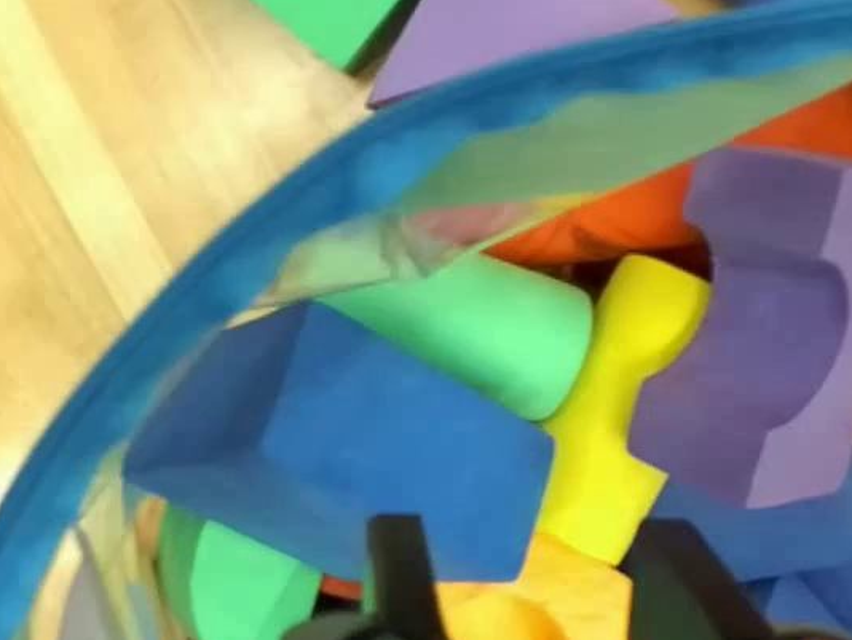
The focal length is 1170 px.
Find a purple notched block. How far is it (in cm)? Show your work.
Position in the image: (765, 318)
Opposite edges: (736, 505), (820, 156)
Apparent span = √((820 − 736)² + (505 − 156)²) = 359 px
Actual span ≈ 7.7 cm
Distance = focal length × actual span / apparent span = 1170 × 7.7 / 359 = 25.1 cm
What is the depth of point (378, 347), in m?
0.254
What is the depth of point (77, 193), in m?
0.450
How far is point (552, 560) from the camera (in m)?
0.289
